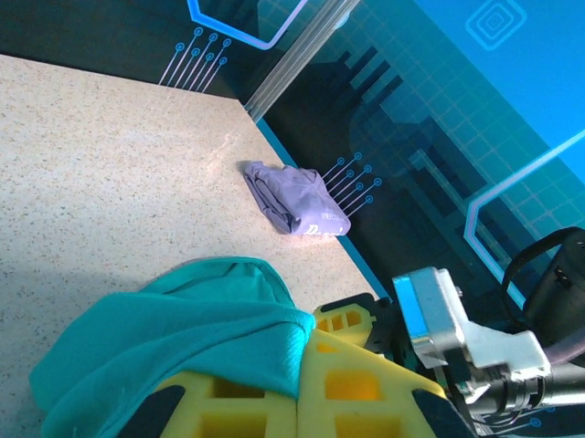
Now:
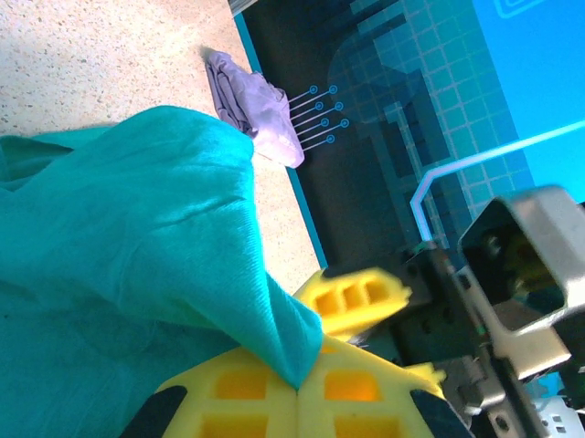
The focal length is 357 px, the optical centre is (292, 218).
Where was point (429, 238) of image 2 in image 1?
[495, 266]
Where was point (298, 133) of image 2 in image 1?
[339, 203]
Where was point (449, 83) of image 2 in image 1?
[461, 119]
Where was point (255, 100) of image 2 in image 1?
[292, 191]
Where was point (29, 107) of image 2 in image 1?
[126, 267]
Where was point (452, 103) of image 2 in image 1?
[471, 135]
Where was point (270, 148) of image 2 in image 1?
[316, 227]
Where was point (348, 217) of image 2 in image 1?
[409, 266]
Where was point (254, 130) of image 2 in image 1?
[297, 218]
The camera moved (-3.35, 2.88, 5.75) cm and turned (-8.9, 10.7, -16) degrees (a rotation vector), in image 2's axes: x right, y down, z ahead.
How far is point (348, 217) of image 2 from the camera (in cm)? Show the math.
Match in image 1: (409, 266)
Lens distortion: small
Corrected for the turn = (409, 266) rotated by (8.9, -10.7, 16) degrees = (329, 230)
Parallax in x = 329 - 348 = -19 px
Pixels from centre = 329 - 292 = 37 px
Depth = (focal length * move right - pixels from centre * move ahead) / parallax = (357 * (-3.35) - 37 * 5.75) / (-19) = (-1195.95 - 212.75) / (-19) = -1408.7 / (-19) = 74.1 cm
